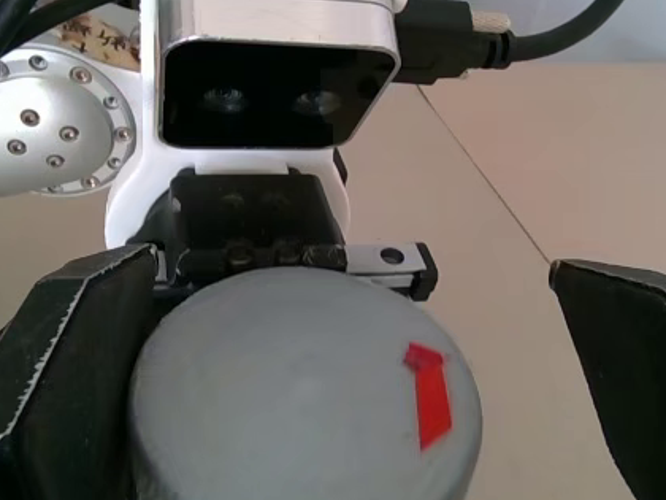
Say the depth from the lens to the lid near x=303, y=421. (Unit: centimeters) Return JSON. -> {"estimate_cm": 7.9}
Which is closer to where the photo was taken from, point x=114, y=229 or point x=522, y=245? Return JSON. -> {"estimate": "point x=114, y=229"}
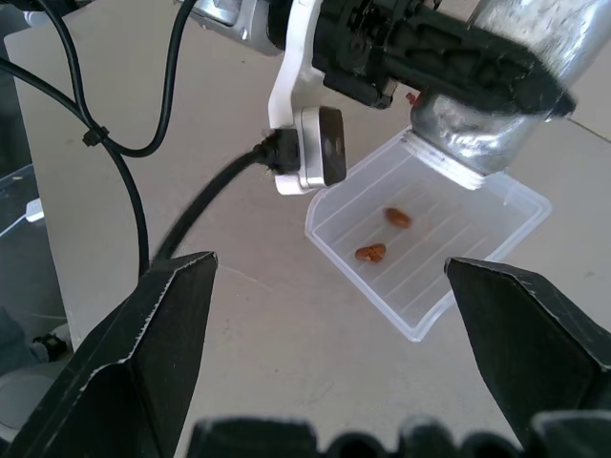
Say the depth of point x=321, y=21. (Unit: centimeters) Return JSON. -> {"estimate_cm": 15.8}
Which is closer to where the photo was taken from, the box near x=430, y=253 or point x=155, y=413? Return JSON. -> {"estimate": "point x=155, y=413"}
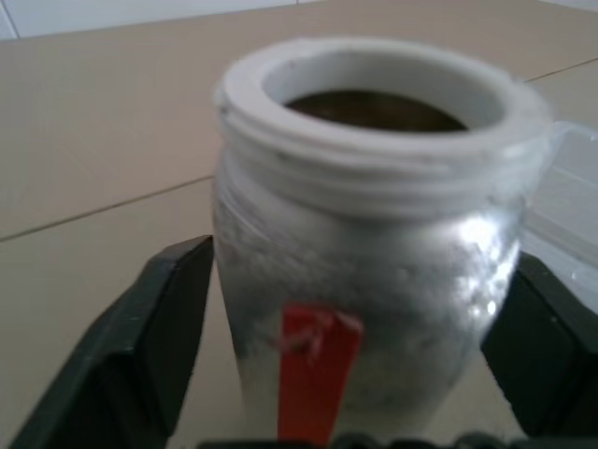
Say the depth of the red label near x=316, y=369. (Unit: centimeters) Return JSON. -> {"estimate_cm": 5.4}
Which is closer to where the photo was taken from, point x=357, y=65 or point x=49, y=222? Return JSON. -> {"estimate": "point x=357, y=65"}
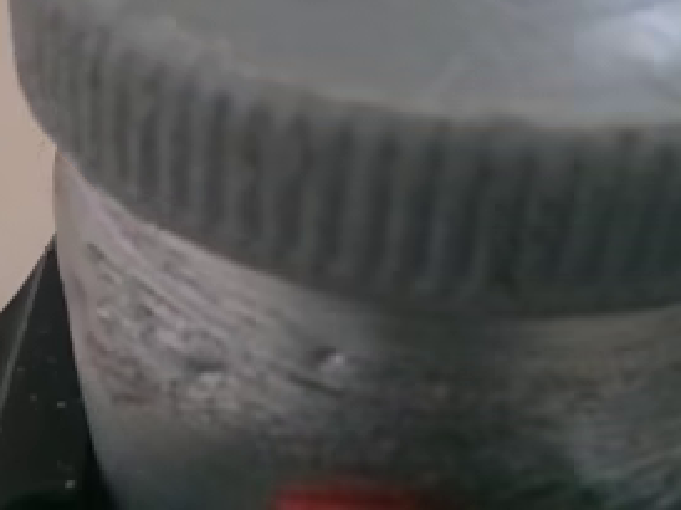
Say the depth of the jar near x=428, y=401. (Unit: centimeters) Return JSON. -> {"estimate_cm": 5.6}
